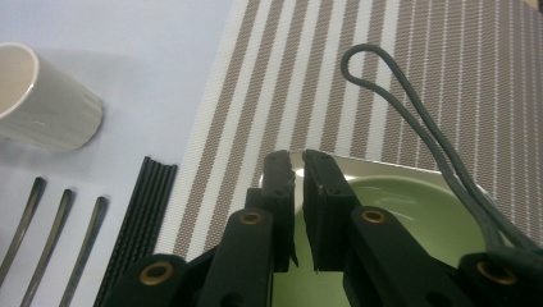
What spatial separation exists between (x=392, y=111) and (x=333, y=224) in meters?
0.164

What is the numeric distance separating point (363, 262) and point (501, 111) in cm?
21.2

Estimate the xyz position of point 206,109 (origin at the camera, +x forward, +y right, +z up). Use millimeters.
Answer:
(234, -54, 38)

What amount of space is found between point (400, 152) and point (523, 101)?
104 millimetres

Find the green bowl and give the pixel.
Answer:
(397,211)

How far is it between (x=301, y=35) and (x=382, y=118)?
0.101 metres

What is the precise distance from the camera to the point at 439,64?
0.714 feet

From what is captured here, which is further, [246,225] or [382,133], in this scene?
[382,133]

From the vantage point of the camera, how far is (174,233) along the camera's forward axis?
0.207 metres

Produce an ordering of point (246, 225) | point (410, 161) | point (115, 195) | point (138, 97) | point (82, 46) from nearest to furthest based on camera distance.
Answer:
1. point (246, 225)
2. point (410, 161)
3. point (115, 195)
4. point (138, 97)
5. point (82, 46)

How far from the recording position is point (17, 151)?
247 millimetres

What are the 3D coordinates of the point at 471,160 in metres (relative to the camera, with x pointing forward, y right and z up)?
(0.194, 0.141, -0.004)

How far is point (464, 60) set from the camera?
216 mm

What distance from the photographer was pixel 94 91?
0.255m

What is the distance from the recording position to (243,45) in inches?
9.74

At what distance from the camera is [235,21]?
25.7 centimetres

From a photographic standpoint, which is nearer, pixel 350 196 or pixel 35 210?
pixel 350 196

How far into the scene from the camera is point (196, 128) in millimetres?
230
